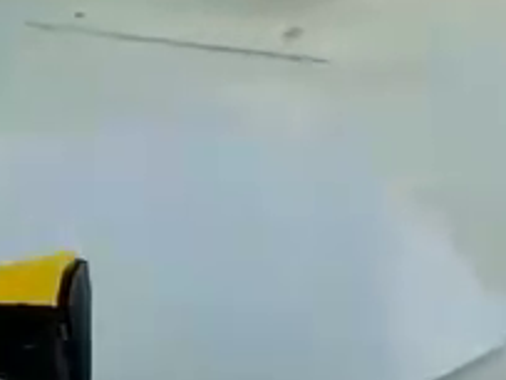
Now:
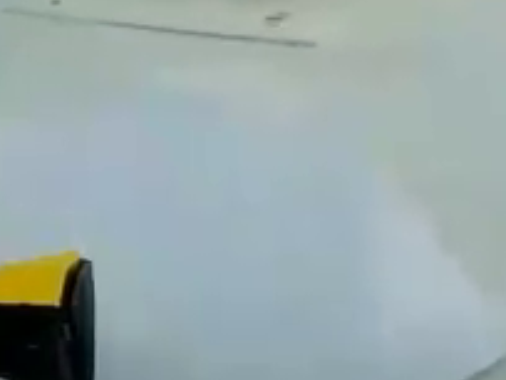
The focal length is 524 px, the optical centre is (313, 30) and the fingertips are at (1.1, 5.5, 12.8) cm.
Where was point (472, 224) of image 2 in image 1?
[479, 229]
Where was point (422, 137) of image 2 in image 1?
[433, 149]
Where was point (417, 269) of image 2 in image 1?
[429, 268]
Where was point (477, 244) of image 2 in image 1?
[482, 249]
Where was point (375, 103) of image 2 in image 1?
[388, 116]
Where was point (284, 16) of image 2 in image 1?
[298, 31]
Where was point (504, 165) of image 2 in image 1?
out of view
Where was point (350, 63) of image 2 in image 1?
[363, 76]
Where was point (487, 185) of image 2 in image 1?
[494, 193]
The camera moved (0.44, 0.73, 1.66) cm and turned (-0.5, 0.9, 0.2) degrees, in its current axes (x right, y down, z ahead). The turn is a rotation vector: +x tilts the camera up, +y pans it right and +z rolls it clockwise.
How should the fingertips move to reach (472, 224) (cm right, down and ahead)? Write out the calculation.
Match in image 1: (479, 229)
Lens distortion: too large to triangulate
Estimated depth ≈ 16.0 cm
Right of the camera ≈ 5.3 cm
Down from the camera ≈ 6.4 cm
From the fingertips = (right, down, depth) − fingertips = (5.3, 6.4, 16.0) − (1.1, 5.5, 12.8) = (4.2, 0.9, 3.2) cm
Between the fingers? no
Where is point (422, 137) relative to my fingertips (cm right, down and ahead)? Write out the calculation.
Match in image 1: (433, 149)
Lens distortion: small
With the camera's turn undone = (433, 149) rotated by (0.5, -0.9, -0.2) degrees = (425, 143)
Shift in y = 143 − 137 = 6 px, too small to triangulate
Estimated depth ≈ 21.1 cm
Right of the camera = (x − centre x) × depth / focal length = (422 − 313) × 21.1 / 524 = 4.4 cm
Down from the camera = (y − centre y) × depth / focal length = (137 − 30) × 21.1 / 524 = 4.3 cm
From the fingertips = (right, down, depth) − fingertips = (4.4, 4.3, 21.1) − (1.1, 5.5, 12.8) = (3.3, -1.2, 8.3) cm
Between the fingers? no
